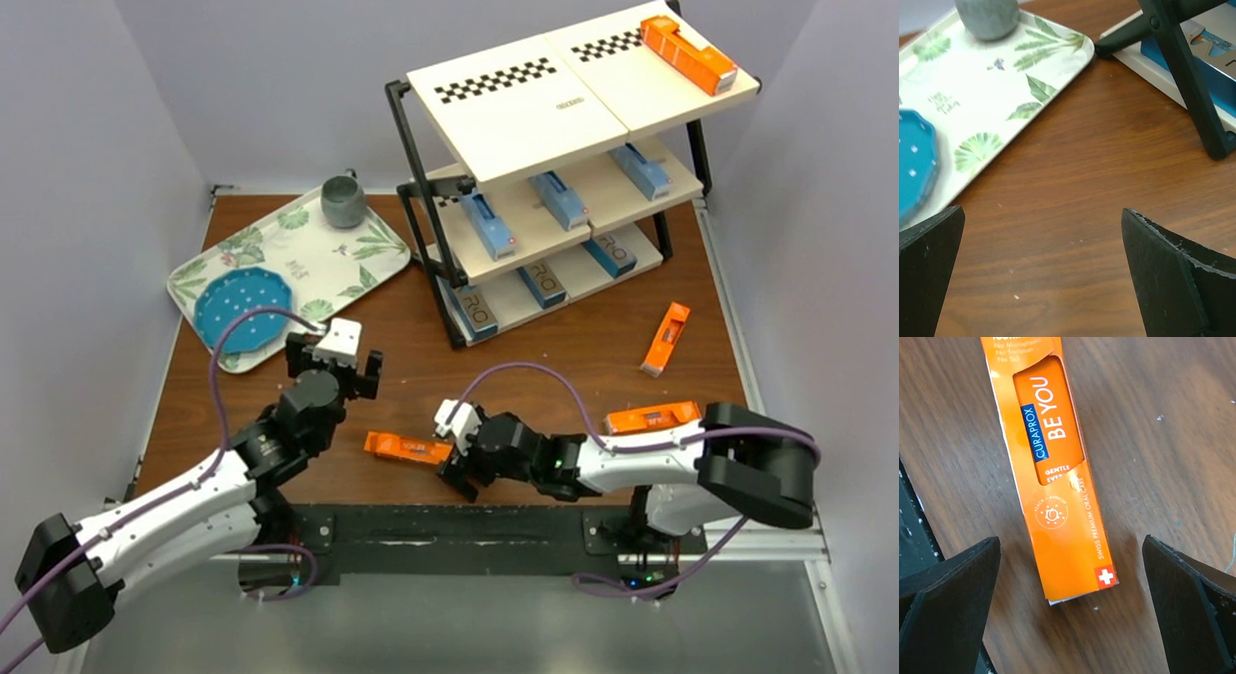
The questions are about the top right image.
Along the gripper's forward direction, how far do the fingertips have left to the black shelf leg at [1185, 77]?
16.4 centimeters
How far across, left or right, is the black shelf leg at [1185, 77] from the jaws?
right 13.6 centimeters
